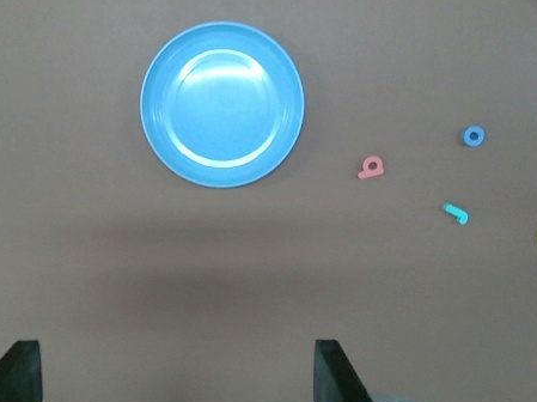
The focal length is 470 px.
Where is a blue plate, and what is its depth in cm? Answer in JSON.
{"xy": [221, 92], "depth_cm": 57.6}
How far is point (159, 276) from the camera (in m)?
0.61
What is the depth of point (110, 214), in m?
0.60
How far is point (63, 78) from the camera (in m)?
0.58
